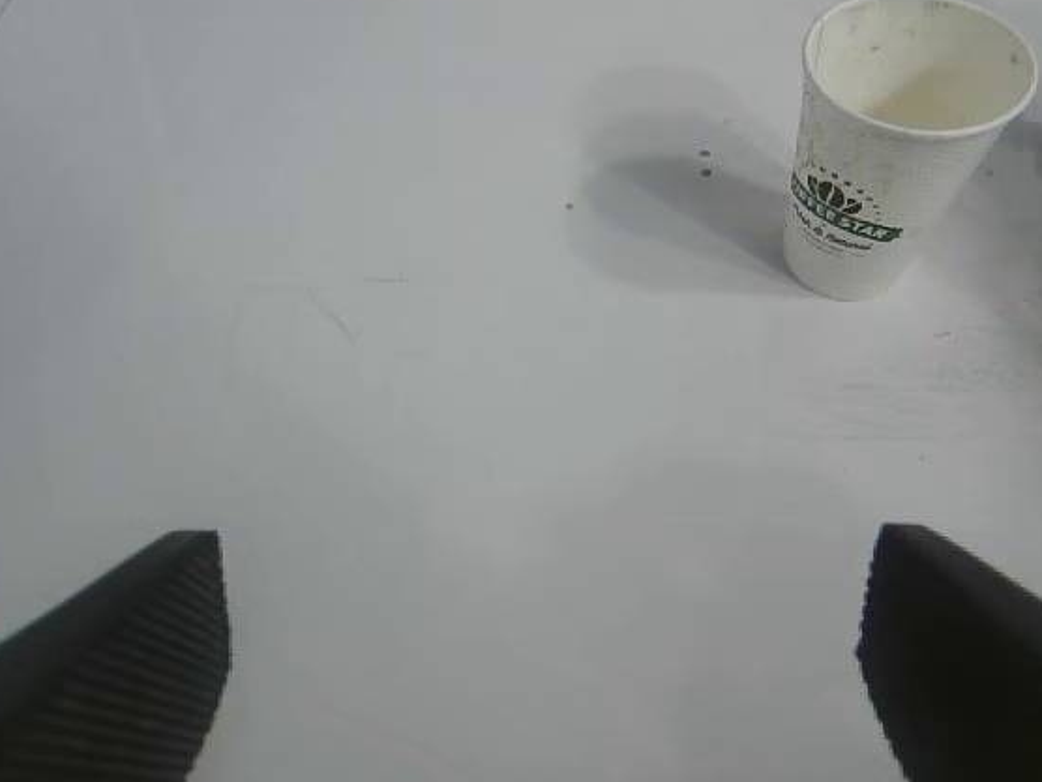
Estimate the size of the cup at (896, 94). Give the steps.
Actual size ~ 12.3 cm
Endpoints: (783, 247), (965, 3)
Apparent size = sqrt((965 - 783)**2 + (247 - 3)**2) = 304 px
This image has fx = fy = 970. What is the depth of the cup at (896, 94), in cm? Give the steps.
Distance = focal length * actual size / apparent size = 970 * 12.3 / 304 = 39.2 cm
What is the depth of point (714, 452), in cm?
40.4
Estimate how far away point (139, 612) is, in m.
0.101
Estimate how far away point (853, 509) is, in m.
0.389
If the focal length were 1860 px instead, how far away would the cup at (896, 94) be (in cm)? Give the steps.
Distance = focal length * actual size / apparent size = 1860 * 12.3 / 304 = 75.3 cm
